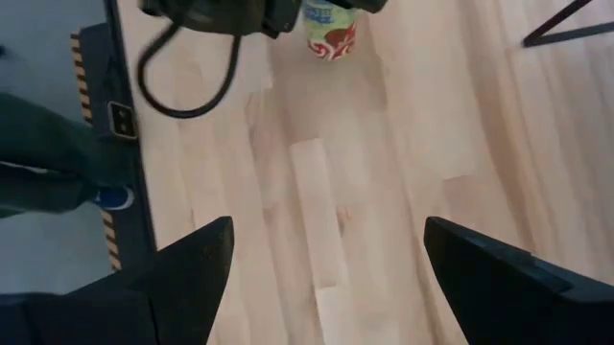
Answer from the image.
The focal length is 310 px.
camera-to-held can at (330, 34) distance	34.0 centimetres
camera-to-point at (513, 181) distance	38.9 centimetres
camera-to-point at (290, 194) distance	40.5 centimetres
